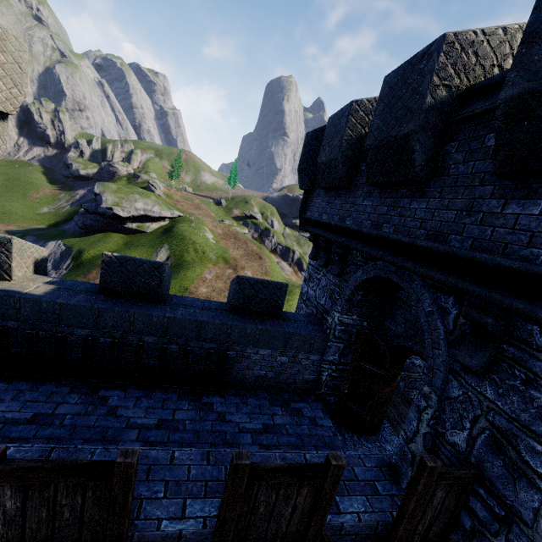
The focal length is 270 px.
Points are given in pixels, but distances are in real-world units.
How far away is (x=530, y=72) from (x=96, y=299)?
7.36 metres

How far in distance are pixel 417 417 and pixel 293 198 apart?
76990 mm

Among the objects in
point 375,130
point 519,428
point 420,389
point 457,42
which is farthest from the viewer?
point 420,389

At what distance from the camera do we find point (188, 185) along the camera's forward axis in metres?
79.1

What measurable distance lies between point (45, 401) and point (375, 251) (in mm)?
6862

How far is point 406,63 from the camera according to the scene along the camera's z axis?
4.14 m

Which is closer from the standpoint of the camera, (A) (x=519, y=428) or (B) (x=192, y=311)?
(A) (x=519, y=428)

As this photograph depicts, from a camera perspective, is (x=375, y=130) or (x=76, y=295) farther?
(x=76, y=295)

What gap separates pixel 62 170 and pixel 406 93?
88289 millimetres

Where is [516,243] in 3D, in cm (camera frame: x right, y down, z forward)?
(243, -27, 269)

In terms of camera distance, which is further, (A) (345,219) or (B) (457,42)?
(A) (345,219)

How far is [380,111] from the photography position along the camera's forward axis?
4.62 metres

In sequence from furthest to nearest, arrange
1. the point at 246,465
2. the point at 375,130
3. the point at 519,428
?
the point at 375,130 > the point at 519,428 > the point at 246,465

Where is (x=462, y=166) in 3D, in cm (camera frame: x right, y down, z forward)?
(244, -133, 345)

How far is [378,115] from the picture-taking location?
4645mm

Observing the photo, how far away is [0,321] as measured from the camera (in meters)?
5.36

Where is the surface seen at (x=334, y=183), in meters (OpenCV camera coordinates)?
(1.54, -2.11, 6.52)

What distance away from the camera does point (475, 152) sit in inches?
130

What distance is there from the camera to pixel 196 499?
10.3 feet

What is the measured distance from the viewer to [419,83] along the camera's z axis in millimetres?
3742

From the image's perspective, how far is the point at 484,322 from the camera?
9.75ft

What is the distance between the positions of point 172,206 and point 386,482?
56533 millimetres

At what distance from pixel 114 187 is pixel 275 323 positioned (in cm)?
4710
